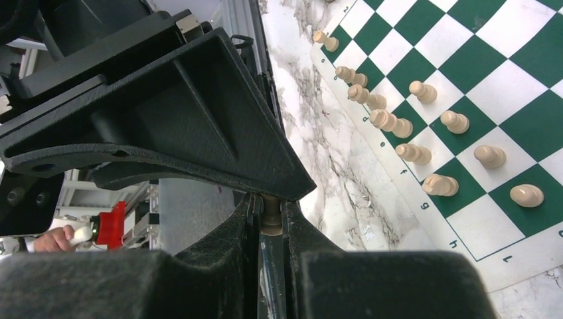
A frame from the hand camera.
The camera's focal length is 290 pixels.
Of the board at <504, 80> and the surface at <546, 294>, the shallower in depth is the surface at <546, 294>.
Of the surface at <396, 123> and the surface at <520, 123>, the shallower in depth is the surface at <520, 123>.
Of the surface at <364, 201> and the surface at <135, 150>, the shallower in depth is the surface at <135, 150>.
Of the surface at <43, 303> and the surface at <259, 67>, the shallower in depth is the surface at <43, 303>.
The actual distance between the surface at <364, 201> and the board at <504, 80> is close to 157 mm.
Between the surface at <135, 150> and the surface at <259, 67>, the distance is 411 mm.
